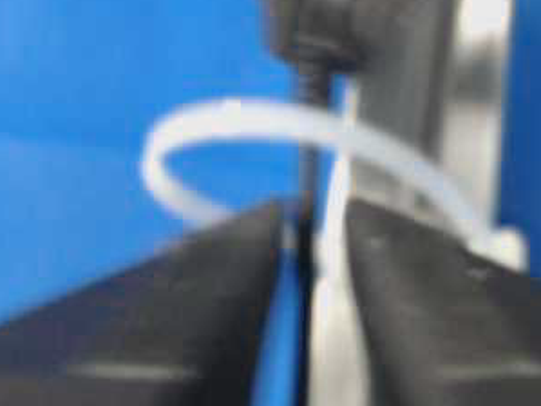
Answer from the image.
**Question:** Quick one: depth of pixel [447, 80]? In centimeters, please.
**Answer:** approx. 22.2 cm

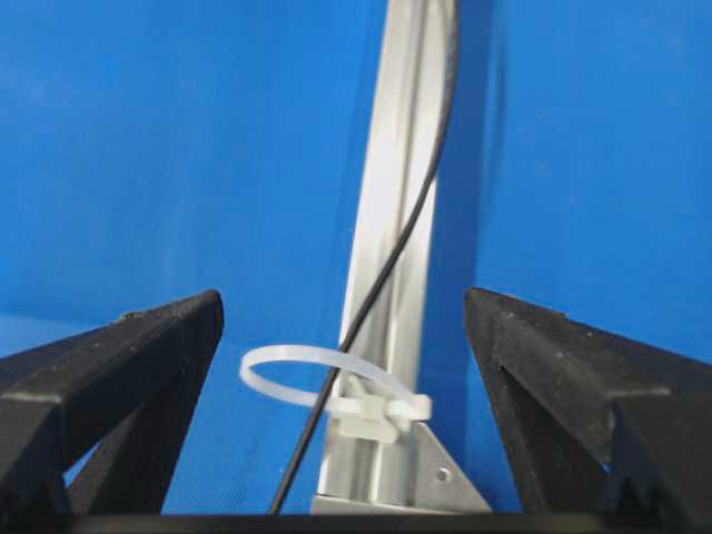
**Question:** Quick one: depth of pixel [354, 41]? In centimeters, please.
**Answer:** approx. 35.6 cm

